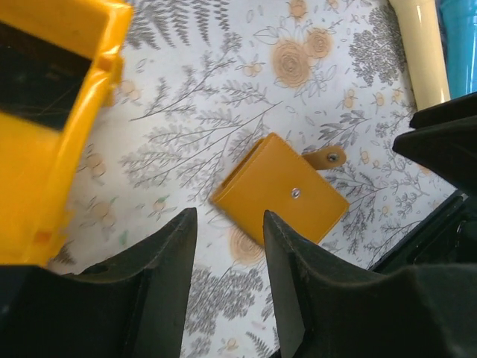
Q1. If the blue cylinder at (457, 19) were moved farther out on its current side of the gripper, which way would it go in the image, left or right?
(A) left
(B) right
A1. (B)

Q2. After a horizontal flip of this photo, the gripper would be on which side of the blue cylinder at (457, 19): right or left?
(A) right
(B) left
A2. (A)

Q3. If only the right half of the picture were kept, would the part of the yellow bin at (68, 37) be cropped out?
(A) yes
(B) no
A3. (A)

